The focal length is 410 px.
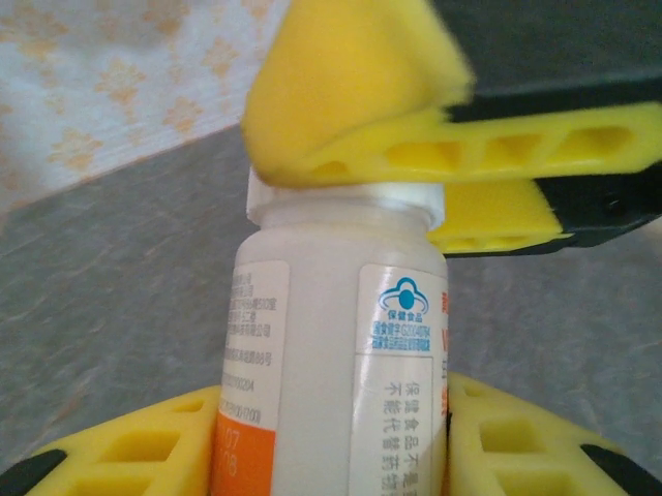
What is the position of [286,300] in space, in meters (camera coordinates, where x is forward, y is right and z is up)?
(0.066, -0.006, -0.008)

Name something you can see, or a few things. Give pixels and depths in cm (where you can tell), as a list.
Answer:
- label [397, 363]: 6.3 cm
- white pill bottle [331, 341]: 6.2 cm
- blue emblem [404, 293]: 6.6 cm
- orange band [233, 455]

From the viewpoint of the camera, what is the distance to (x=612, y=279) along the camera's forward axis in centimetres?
45.7

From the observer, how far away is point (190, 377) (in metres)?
0.317

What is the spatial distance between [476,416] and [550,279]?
1.433ft

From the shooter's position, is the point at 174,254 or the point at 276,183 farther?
the point at 174,254

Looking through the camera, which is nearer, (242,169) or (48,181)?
(48,181)

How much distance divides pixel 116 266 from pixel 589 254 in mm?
528

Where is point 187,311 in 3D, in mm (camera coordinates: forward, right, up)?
(362, -123, -56)

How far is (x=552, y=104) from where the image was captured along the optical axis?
4.8 cm

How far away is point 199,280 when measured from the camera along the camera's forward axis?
389 mm

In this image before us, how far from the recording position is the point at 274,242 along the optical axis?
7.0cm

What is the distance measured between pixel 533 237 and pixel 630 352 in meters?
0.383

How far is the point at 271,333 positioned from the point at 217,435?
2.2 centimetres

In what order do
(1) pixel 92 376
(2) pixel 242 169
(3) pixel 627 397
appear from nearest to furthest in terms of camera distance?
(1) pixel 92 376 < (3) pixel 627 397 < (2) pixel 242 169

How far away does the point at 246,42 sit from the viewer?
1.871ft

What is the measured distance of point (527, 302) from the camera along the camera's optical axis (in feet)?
1.363

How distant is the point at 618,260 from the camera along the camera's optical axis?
483 millimetres
